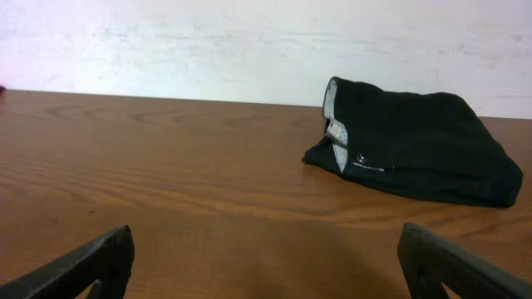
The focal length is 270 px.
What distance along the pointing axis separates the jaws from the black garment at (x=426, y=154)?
25.6cm
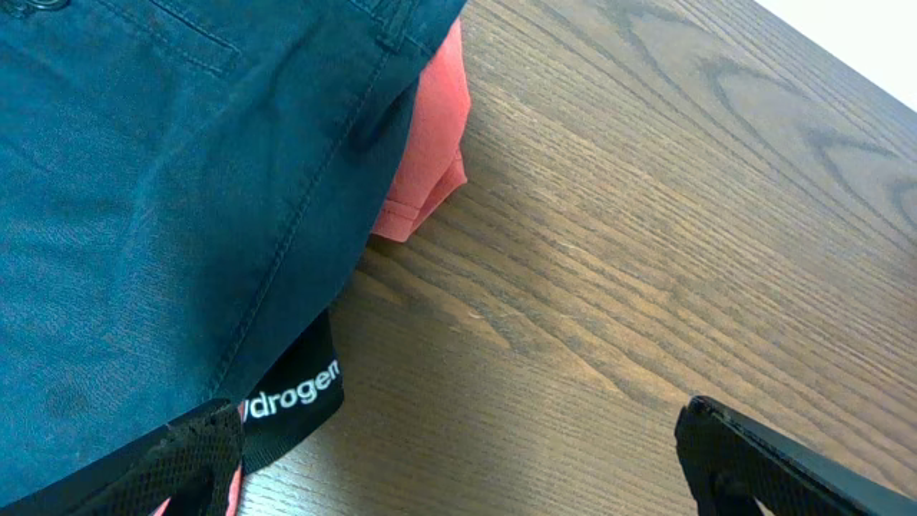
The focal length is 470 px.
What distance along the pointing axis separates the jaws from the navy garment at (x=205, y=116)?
11.2cm
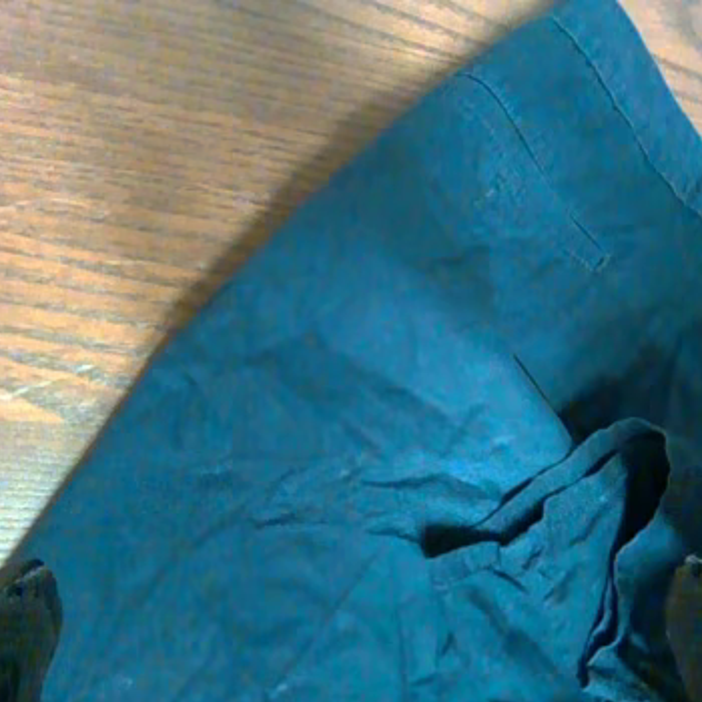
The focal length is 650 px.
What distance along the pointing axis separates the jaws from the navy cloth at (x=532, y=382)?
19.5cm
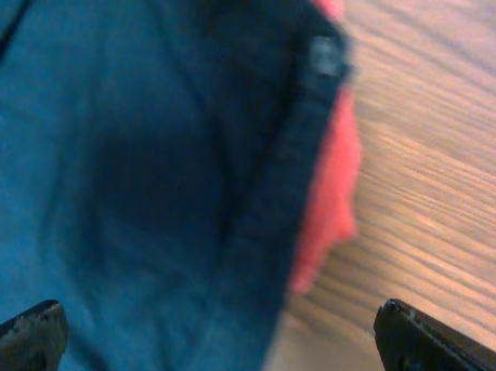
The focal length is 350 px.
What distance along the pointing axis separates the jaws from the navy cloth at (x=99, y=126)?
9.2cm
